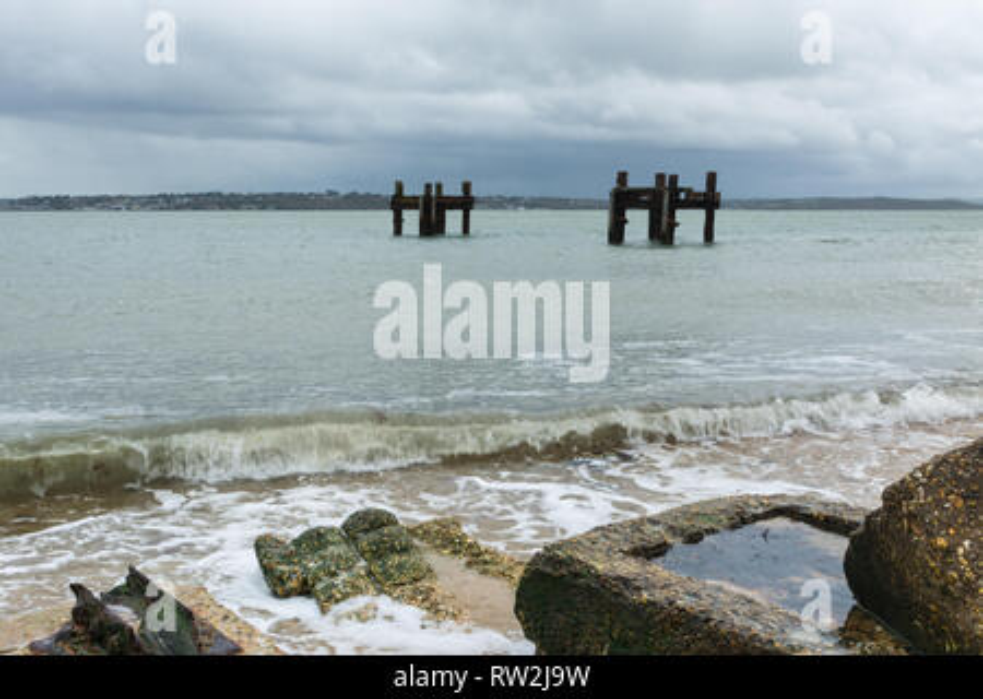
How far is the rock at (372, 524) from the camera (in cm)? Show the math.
Edge pixels: (341, 530), (393, 513)
Physical size ≈ 35.0 cm
Apparent size = √((393 - 341)² + (530 - 513)²) = 55 px
Focal length ≈ 780 px
Distance from the camera = focal length × physical size / apparent size = 780 × 35.0 / 55 = 496.4 cm
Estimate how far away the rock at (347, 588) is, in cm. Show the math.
Edge pixels: (314, 599), (369, 577)
Physical size ≈ 31.4 cm
Apparent size = √((369 - 314)² + (599 - 577)²) = 59 px
Distance from the camera = focal length × physical size / apparent size = 780 × 31.4 / 59 = 415.1 cm
